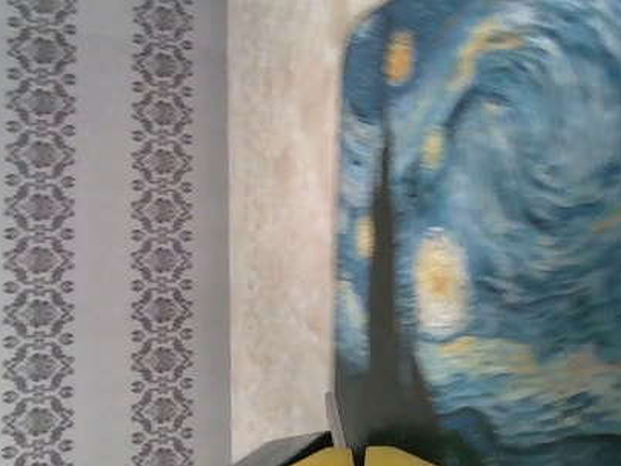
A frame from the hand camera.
For this image, determine the depth of point 254,457.
Roughly 16.8 cm.

How far does the camera sit from point 463,322?
Roughly 12.1 cm.

In this picture, how far from the camera is point 357,416?
Roughly 16.0 cm.

point 509,259 or point 57,83 nearer to camera
Point 509,259.

